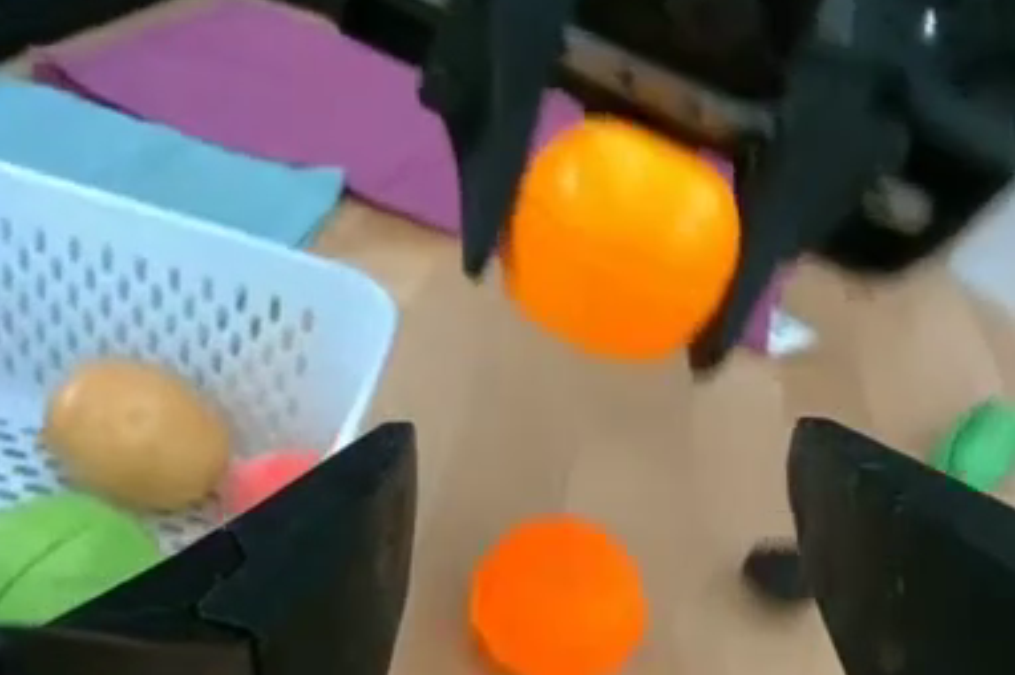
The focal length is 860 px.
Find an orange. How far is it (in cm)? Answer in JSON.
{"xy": [556, 591], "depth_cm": 25.3}
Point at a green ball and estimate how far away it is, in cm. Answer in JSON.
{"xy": [54, 548], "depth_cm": 21.1}
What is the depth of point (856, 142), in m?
0.22
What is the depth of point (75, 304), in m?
0.28
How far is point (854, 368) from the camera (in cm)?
47.3
